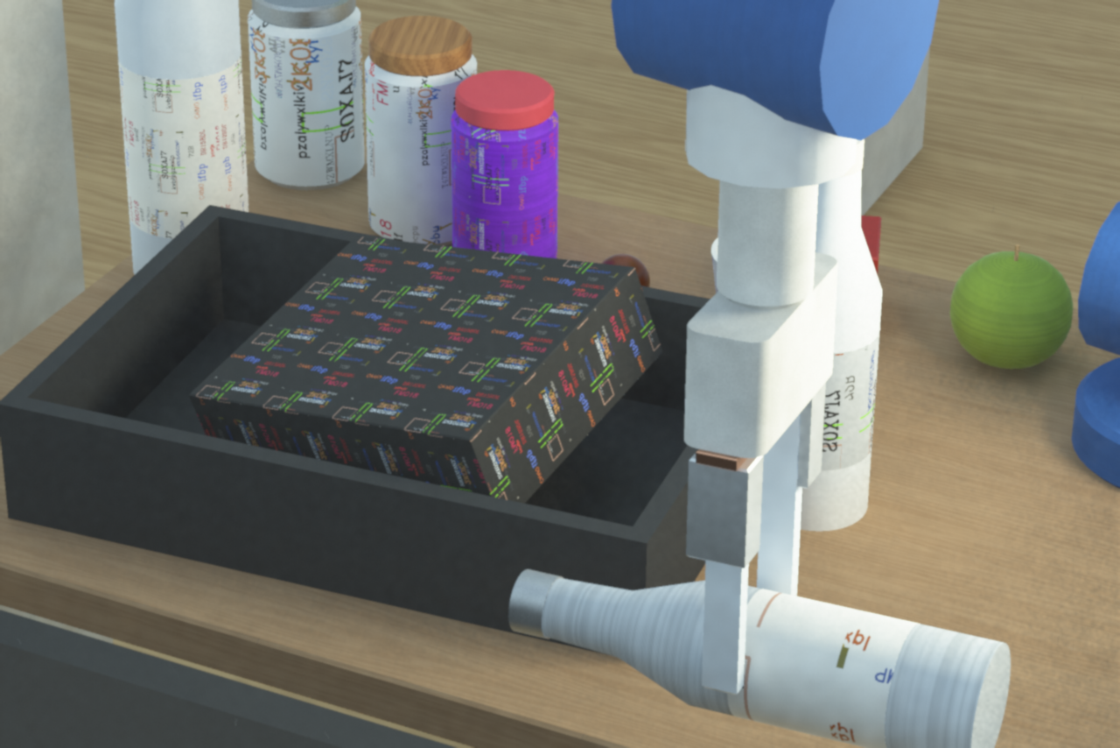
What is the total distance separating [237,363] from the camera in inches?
68.88

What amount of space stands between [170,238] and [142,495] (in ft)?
0.971

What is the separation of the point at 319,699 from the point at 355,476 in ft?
0.393

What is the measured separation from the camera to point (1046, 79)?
3.800 meters

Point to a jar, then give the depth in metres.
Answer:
(505, 164), 1.919 metres

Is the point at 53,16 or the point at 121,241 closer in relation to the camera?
the point at 53,16

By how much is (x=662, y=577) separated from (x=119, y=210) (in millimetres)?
1955

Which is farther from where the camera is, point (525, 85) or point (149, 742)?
point (525, 85)

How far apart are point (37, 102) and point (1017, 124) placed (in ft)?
5.691

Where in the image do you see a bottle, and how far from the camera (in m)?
(789, 660), 1.384 m

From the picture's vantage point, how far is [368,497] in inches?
64.27

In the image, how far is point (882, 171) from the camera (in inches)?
137.72

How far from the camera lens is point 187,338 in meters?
1.885

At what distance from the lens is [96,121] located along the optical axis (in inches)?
144.72

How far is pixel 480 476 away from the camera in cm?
162.6

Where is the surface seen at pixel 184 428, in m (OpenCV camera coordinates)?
(-0.221, 0.032, 1.814)

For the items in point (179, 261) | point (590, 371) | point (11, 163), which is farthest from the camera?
point (11, 163)

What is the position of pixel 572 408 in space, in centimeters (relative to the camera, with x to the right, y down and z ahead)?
(0.7, 1.9, 167.9)

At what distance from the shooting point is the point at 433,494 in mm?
1619
